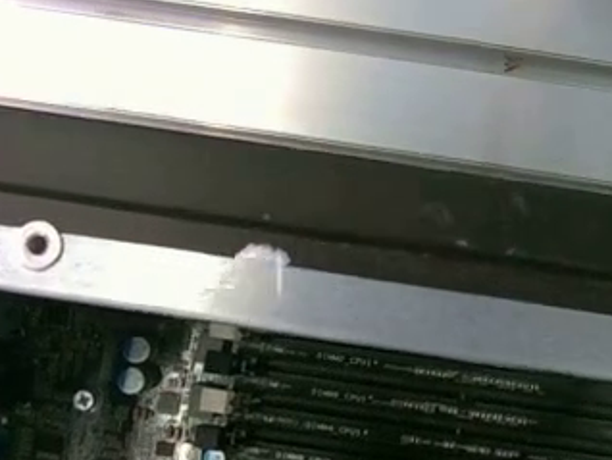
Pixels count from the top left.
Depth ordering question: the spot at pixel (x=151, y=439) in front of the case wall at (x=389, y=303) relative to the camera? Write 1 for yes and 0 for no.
0

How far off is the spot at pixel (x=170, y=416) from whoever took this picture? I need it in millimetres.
I'd say 226 millimetres.

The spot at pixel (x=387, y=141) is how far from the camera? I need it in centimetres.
25.5 centimetres or so.

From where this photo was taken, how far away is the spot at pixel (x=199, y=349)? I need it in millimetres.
227 millimetres from the camera.

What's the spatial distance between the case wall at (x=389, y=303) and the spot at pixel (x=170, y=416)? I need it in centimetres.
My estimate is 16.5 centimetres.

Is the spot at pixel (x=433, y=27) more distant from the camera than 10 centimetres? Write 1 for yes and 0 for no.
1

